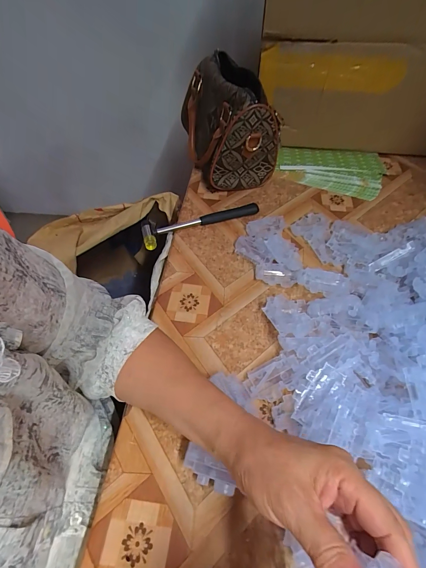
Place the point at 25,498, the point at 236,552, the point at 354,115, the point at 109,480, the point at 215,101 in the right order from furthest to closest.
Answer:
the point at 354,115, the point at 215,101, the point at 109,480, the point at 236,552, the point at 25,498

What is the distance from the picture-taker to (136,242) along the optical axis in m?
1.170

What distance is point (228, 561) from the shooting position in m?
0.255

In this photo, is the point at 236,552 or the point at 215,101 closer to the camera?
the point at 236,552

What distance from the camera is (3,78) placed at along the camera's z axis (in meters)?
1.204

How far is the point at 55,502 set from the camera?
24.7cm

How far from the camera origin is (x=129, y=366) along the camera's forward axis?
0.289 metres

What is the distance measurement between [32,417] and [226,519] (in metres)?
0.199

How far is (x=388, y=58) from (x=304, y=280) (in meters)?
0.485

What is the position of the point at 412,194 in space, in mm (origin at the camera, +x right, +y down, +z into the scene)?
(403, -180, 582)

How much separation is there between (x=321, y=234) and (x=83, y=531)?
0.501 meters

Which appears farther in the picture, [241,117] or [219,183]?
[219,183]

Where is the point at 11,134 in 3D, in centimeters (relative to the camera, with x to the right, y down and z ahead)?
(-91.3, -67.7, 131.0)

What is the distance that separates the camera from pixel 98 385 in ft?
1.028

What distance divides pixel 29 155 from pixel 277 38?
1.286m

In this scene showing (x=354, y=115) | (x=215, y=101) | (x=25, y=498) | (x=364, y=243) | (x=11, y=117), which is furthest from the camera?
(x=11, y=117)

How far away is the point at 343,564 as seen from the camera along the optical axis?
0.155 meters

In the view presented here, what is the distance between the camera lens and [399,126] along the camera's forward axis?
637mm

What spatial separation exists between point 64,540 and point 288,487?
0.255m

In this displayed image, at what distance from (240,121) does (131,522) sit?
540 mm

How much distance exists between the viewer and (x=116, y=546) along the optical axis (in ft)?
0.852

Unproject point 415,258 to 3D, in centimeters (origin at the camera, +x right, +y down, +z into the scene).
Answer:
(29.2, -3.7, 41.8)
